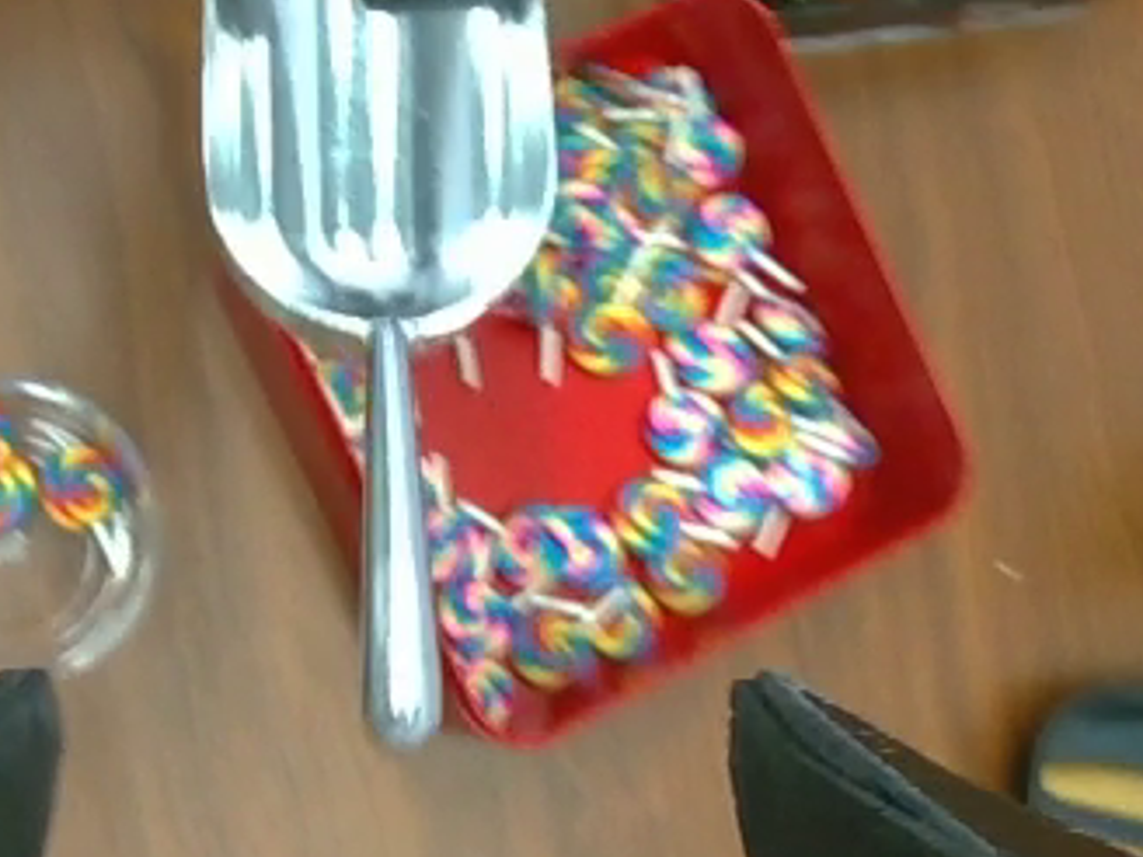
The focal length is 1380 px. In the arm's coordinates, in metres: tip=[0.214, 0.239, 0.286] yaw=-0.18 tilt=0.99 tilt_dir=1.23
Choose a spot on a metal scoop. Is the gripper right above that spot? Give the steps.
Metal scoop: pixel (374, 130)
Spot straight below the gripper: (183, 672)
Gap right in the picture ~ 0.016 m
Gap up in the picture ~ 0.093 m
Picture right, in the arm's axes = (cos(yaw), sin(yaw)) = (cos(-0.18), sin(-0.18)) = (0.984, -0.179)
Picture up, in the arm's axes = (-sin(yaw), cos(yaw)) = (0.179, 0.984)
Move = gap right * picture right + gap up * picture up = 0.016 * (0.984, -0.179) + 0.093 * (0.179, 0.984) = (0.032, 0.089) m
Target = tip + move = (0.214, 0.239) + (0.032, 0.089) = (0.246, 0.328) m
Distance to move = sqrt(0.032**2 + 0.089**2) = 0.095 m
Lined up (within 0.02 m)? 0.095 >= 0.02, so no
